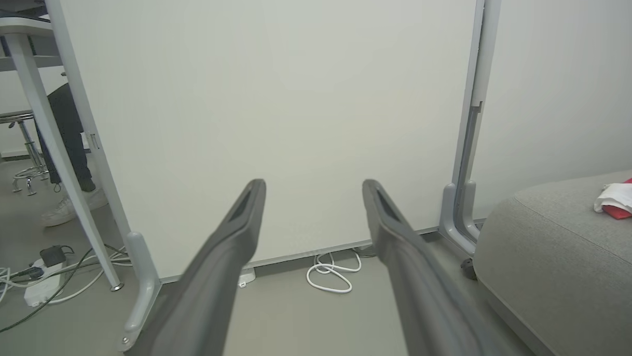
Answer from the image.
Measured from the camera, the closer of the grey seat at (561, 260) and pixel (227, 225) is pixel (227, 225).
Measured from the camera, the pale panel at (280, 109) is 63.4 centimetres away.
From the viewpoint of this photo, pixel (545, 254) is 44.7 centimetres away.
